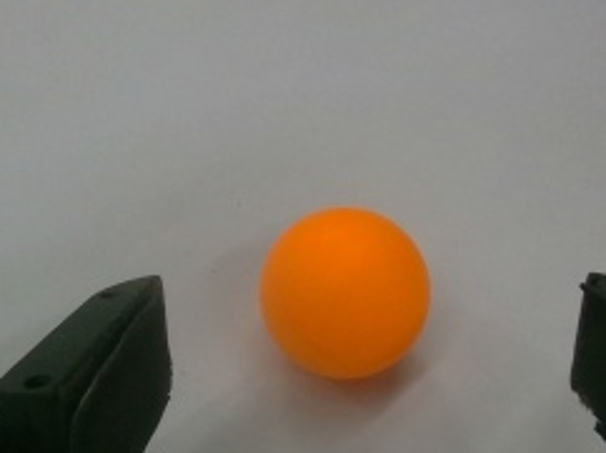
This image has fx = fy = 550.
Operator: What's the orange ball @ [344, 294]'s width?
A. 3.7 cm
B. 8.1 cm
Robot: A. 3.7 cm
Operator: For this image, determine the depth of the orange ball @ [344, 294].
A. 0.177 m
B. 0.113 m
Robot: B. 0.113 m
